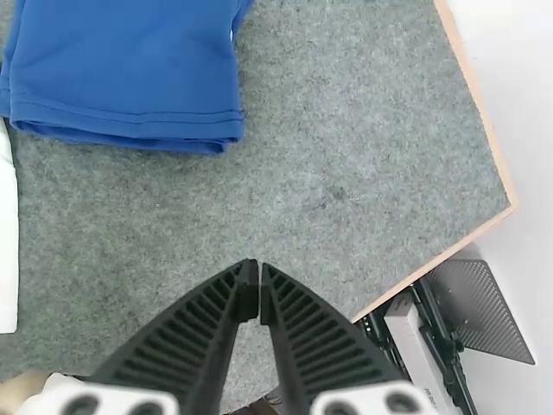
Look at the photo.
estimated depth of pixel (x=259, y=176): 311 millimetres
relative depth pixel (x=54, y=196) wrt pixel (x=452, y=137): -134 millimetres
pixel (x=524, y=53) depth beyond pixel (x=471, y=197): 126 millimetres
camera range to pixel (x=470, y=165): 397 millimetres
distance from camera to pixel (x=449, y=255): 382 millimetres
